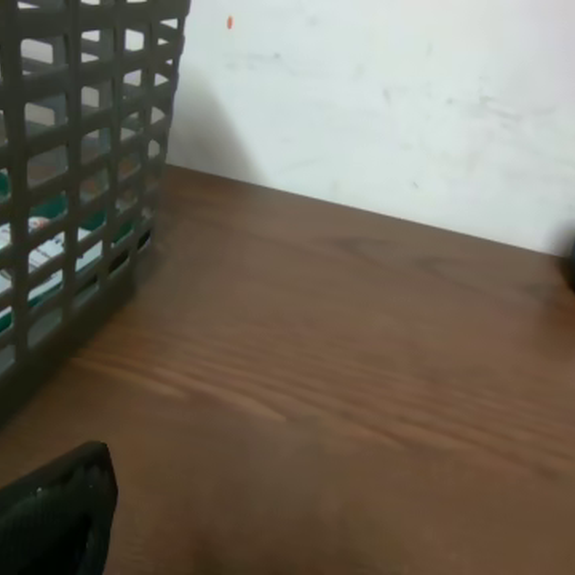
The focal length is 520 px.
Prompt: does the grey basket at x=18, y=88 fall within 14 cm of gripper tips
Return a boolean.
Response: false

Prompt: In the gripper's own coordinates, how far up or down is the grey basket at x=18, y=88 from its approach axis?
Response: up 5.4 cm

